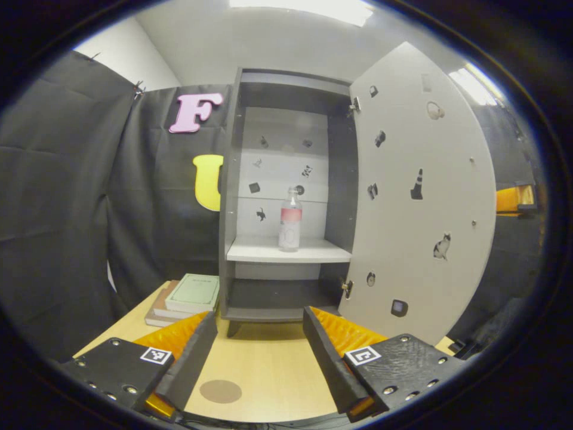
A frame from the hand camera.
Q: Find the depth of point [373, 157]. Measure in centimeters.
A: 42.3 cm.
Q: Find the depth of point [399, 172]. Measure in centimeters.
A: 33.5 cm.
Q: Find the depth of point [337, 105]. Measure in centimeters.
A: 58.9 cm.
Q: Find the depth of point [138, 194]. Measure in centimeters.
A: 75.8 cm.
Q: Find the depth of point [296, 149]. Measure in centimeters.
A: 75.0 cm.
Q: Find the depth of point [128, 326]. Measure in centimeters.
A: 38.1 cm.
